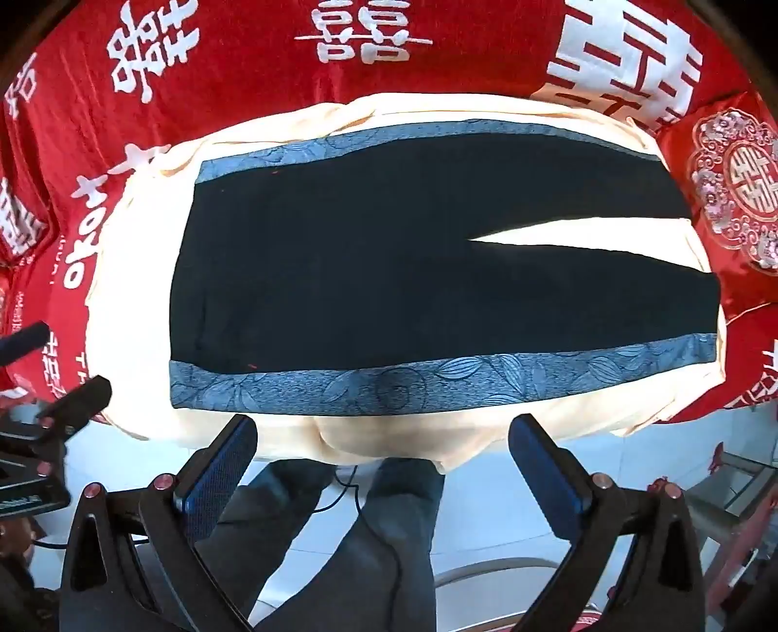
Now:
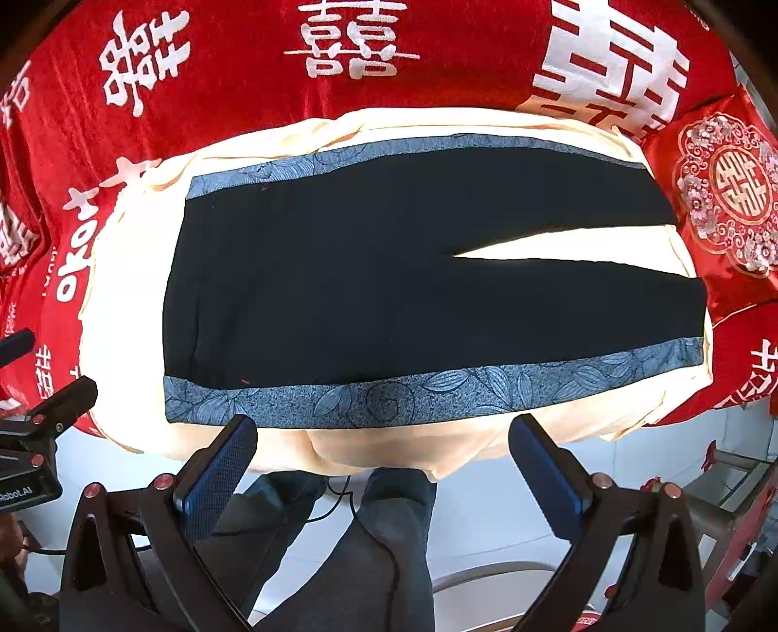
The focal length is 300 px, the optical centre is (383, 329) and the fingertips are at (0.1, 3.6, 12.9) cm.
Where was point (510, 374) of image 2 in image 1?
[525, 363]
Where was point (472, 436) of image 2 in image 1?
[485, 426]
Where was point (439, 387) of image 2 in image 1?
[452, 374]
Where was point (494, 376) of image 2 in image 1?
[508, 364]
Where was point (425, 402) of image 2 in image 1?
[437, 390]
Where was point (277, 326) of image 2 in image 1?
[286, 311]
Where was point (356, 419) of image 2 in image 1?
[365, 406]
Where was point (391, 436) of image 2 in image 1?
[401, 424]
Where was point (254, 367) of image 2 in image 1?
[263, 353]
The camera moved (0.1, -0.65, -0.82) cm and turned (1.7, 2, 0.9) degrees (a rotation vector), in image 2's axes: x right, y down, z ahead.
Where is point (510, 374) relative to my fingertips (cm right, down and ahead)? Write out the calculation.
Match in image 1: (525, 363)
Lens distortion: small
Corrected for the turn = (525, 363) rotated by (-1.7, -2, -0.9) degrees = (513, 369)
Shift in y = 369 - 374 = -5 px, too small to triangulate
Estimated depth ≈ 29.2 cm
Right of the camera ≈ 13.4 cm
Down from the camera ≈ 4.8 cm
From the fingertips = (right, down, depth) - fingertips = (13.4, 4.8, 29.2) - (0.1, 3.6, 12.9) = (13.3, 1.2, 16.3) cm
Between the fingers? no
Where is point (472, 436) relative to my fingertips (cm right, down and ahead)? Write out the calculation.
Match in image 1: (485, 426)
Lens distortion: small
Corrected for the turn = (485, 426) rotated by (-1.7, -2, -0.9) degrees = (476, 433)
Shift in x = 476 - 472 = 4 px, too small to triangulate
Estimated depth ≈ 30.8 cm
Right of the camera ≈ 10.0 cm
Down from the camera ≈ 12.0 cm
From the fingertips = (right, down, depth) - fingertips = (10.0, 12.0, 30.8) - (0.1, 3.6, 12.9) = (9.9, 8.4, 17.9) cm
Between the fingers? no
